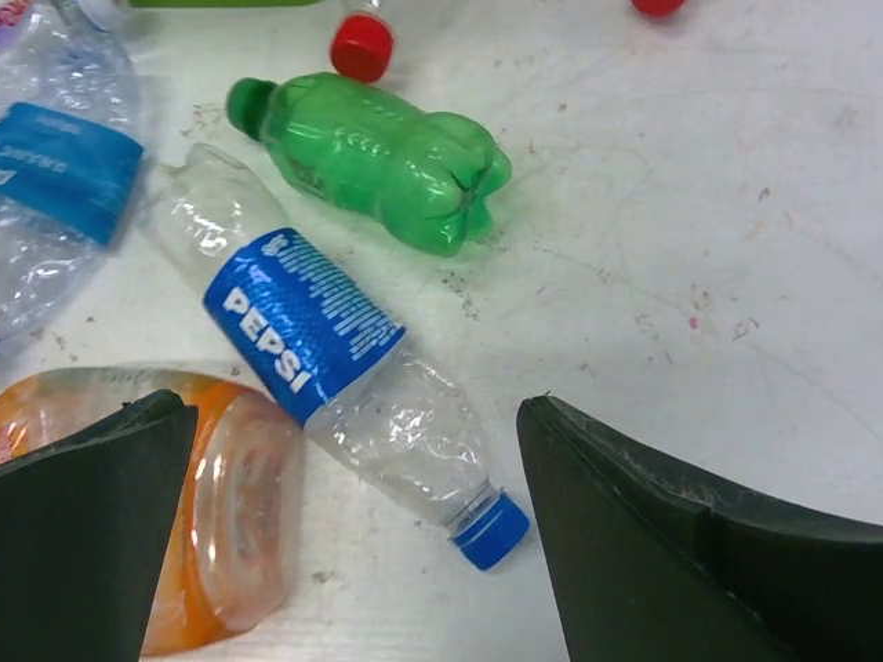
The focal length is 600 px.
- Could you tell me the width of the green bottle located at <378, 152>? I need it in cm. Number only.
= 5.6
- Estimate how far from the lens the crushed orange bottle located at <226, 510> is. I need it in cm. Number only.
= 23.5
